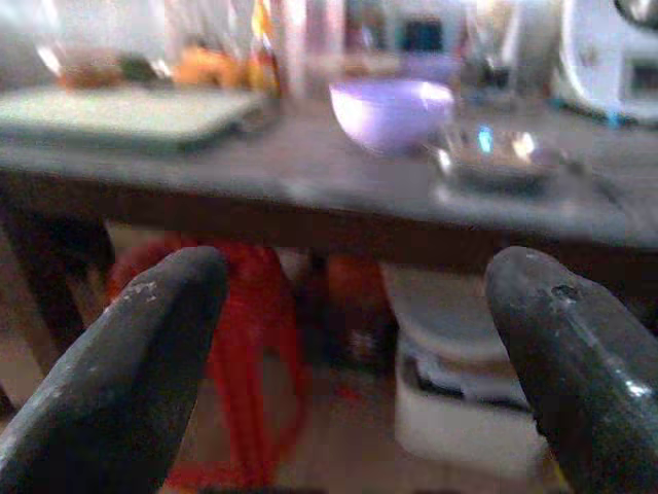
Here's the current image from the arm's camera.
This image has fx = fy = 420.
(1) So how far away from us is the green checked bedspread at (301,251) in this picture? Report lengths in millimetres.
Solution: Green checked bedspread not found
(2) Estimate depth: the grey wooden table at (307,171). Report lengths in millimetres.
Solution: 433
